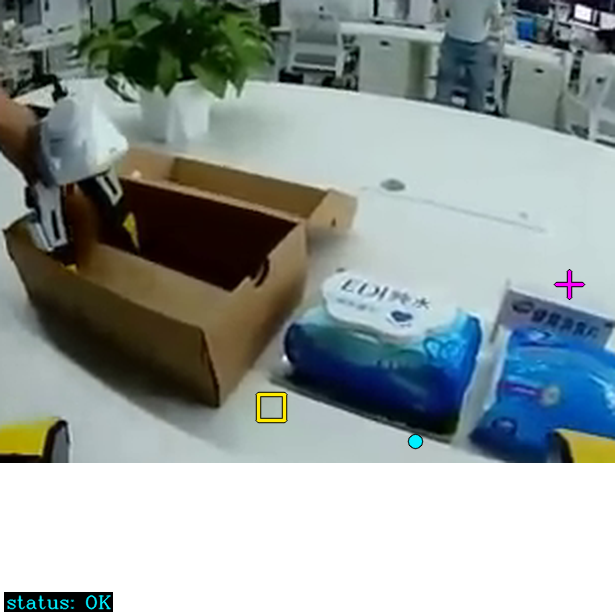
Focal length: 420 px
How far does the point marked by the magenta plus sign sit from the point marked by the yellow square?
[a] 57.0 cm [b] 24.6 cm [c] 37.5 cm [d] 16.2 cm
c
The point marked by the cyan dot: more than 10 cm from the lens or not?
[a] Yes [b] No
a
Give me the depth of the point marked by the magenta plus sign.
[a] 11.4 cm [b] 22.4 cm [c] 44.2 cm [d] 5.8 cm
c
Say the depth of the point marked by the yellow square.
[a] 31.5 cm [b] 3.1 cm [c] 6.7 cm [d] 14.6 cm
a
